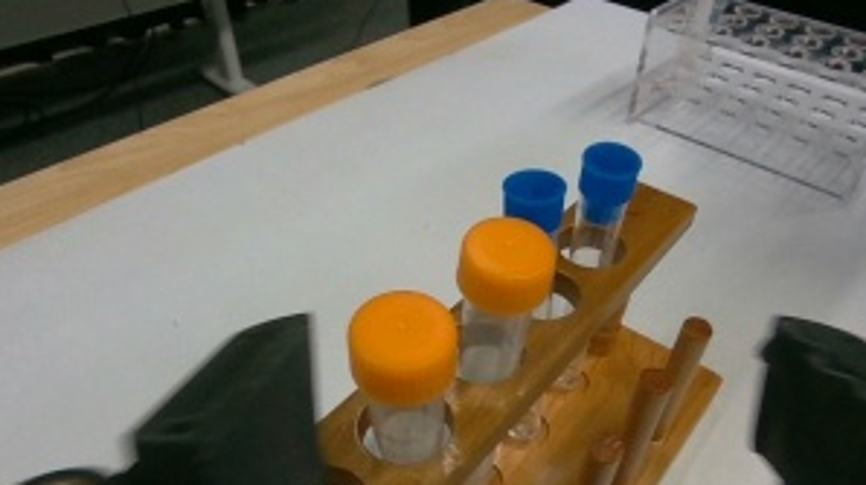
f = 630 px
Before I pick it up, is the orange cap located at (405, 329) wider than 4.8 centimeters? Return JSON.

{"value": false}

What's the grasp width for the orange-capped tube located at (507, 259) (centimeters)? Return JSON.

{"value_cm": 1.7}

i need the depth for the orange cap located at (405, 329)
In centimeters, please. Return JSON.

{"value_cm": 11.8}

